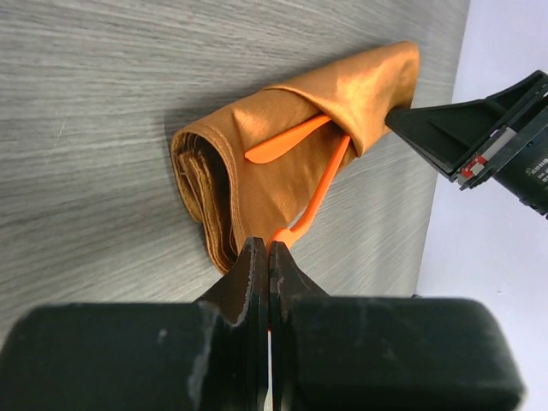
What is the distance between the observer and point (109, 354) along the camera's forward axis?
1.22 inches

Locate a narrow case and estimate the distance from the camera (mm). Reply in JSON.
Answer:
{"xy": [257, 184], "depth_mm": 177}

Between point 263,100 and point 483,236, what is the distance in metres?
0.601

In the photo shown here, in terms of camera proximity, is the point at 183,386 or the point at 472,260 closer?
the point at 183,386

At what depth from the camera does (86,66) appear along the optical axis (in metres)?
0.116

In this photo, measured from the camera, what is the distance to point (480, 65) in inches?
21.78

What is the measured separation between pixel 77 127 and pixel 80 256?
1.92 inches

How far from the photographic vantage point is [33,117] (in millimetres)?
108

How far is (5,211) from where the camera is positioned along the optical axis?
0.107m

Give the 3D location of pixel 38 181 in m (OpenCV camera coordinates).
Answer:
(-0.080, -0.009, 0.113)

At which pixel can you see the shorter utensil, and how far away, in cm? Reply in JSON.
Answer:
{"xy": [287, 141], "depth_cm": 18.6}

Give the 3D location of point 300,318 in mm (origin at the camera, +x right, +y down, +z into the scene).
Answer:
(3, 12, 35)

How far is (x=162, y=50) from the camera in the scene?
137mm

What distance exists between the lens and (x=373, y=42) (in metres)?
0.284

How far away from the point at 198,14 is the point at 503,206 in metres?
0.618

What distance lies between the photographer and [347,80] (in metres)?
0.221

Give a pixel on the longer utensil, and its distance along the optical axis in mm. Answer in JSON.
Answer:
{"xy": [330, 175], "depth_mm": 202}

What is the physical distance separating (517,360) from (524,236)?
9.79 inches

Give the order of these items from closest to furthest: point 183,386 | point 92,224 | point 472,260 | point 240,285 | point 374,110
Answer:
point 183,386 → point 240,285 → point 92,224 → point 374,110 → point 472,260

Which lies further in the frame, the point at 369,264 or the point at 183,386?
the point at 369,264
